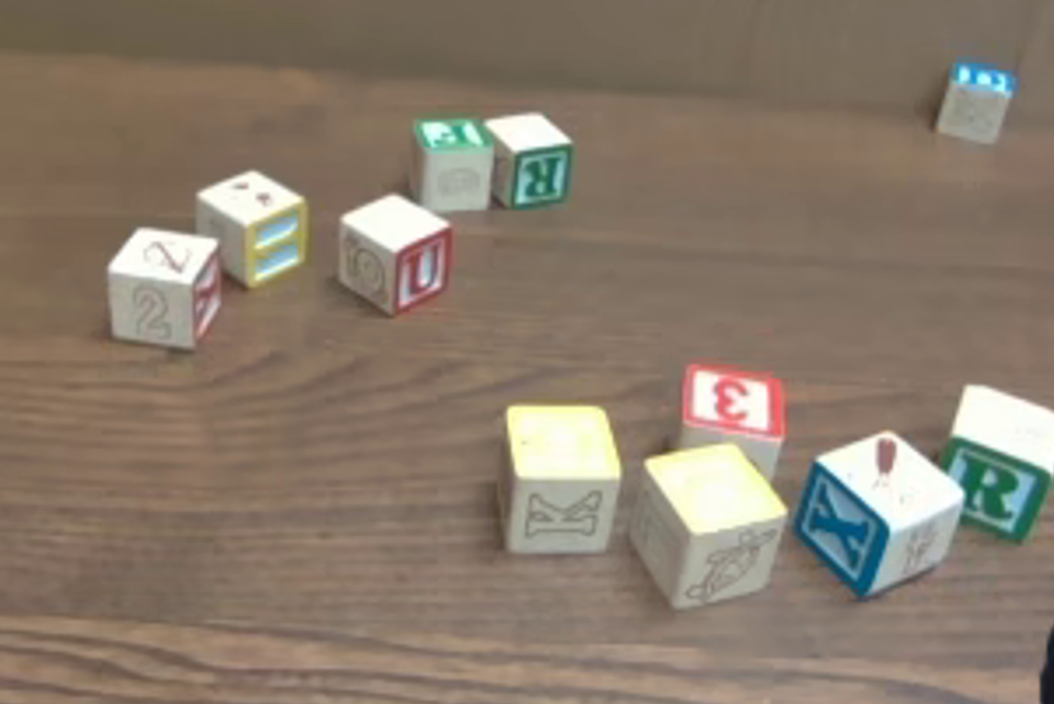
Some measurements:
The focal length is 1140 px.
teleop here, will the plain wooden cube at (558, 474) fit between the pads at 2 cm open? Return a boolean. False
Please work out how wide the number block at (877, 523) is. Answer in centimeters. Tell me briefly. Somewhere near 4.5 cm.
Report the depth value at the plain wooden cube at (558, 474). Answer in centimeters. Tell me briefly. 31.5 cm.
